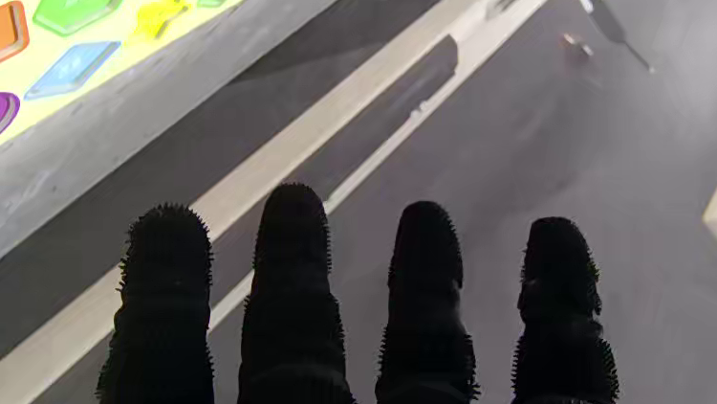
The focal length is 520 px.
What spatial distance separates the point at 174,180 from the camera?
0.52 metres

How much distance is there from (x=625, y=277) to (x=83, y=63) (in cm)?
67.9

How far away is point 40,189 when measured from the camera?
403mm

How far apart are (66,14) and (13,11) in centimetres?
3.1

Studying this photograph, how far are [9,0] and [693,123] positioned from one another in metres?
0.93

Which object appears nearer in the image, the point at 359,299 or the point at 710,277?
the point at 359,299

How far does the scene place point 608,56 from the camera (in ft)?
2.56

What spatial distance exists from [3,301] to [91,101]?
0.663 feet

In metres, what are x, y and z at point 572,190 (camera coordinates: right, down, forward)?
(0.296, -0.016, 0.698)

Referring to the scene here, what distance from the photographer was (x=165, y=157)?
515 millimetres

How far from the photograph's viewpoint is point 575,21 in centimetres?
77.1

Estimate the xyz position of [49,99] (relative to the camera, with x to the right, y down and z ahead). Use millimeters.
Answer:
(-173, -59, 308)

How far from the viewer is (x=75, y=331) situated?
46.4 cm

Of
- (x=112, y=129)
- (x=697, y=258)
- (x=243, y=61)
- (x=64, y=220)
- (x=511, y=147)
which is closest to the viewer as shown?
(x=112, y=129)

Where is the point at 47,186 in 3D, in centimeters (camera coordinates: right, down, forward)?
(-22.5, -1.3, 40.6)

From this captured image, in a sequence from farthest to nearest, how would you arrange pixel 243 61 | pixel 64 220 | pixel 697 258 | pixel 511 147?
pixel 697 258 → pixel 511 147 → pixel 243 61 → pixel 64 220

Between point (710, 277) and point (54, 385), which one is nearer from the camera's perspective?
point (54, 385)

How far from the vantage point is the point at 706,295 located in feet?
2.45

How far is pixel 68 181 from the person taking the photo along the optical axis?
0.43m

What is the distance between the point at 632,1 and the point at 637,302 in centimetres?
51.1

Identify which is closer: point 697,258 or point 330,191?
point 330,191

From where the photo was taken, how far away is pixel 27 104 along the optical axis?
295 mm

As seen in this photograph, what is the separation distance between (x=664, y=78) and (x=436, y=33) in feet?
1.45
